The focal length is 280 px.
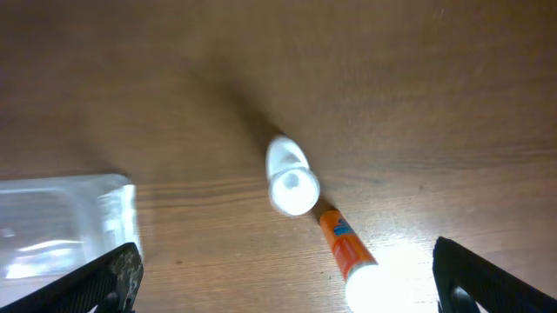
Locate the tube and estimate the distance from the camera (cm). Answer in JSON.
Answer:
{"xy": [345, 250], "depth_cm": 22.1}

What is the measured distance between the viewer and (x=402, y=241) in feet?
1.06

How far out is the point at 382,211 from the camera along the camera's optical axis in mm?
320

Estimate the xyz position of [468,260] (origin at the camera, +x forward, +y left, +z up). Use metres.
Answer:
(0.077, -0.053, -0.029)

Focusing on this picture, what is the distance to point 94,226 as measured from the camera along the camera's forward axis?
0.32 meters

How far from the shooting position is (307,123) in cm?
31.0

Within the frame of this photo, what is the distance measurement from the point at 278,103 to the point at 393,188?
16.1cm

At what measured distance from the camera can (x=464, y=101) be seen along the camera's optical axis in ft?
1.01

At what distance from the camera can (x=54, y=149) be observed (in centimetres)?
31.1

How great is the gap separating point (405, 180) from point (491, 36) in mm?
180

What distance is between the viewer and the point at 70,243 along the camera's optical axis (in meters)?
0.32

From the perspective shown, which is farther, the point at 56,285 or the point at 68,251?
the point at 68,251

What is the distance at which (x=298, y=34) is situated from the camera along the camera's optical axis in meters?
0.30

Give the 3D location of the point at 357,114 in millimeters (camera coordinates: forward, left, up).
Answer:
(309, -89, 45)

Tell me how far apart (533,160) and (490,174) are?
0.164 ft

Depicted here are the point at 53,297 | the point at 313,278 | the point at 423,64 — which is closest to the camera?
the point at 53,297

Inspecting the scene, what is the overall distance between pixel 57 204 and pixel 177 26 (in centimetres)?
24.1

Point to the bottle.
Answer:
[291,177]

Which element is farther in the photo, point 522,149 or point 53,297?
point 522,149
